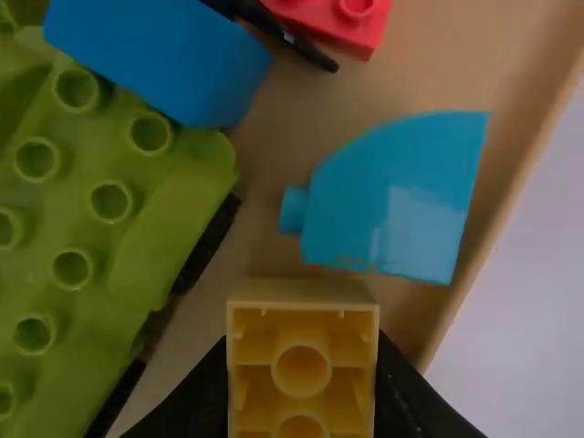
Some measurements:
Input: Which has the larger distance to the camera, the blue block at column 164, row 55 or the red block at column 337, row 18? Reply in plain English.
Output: It would be the red block.
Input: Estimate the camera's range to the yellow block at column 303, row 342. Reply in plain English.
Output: 72 mm, roughly.
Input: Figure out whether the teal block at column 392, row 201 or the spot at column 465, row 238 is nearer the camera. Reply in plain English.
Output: The teal block at column 392, row 201, it seems.
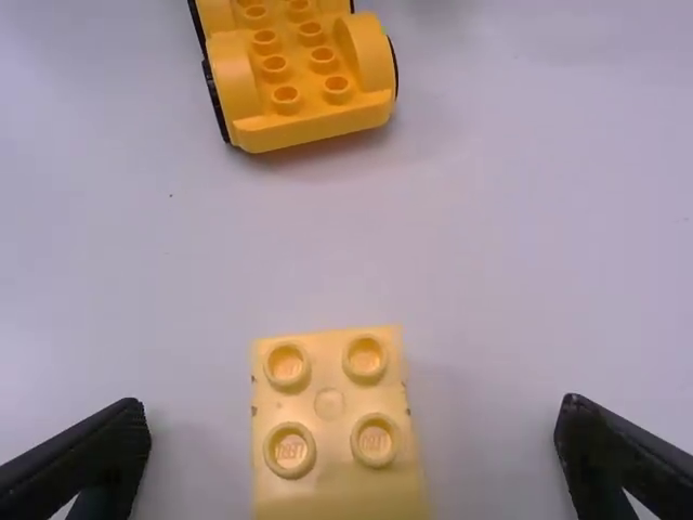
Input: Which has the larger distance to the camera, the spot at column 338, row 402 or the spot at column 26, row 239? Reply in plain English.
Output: It would be the spot at column 26, row 239.
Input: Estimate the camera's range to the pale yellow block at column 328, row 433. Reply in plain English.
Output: 81 mm, roughly.
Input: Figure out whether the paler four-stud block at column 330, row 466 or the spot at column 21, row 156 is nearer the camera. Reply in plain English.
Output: The paler four-stud block at column 330, row 466, it seems.
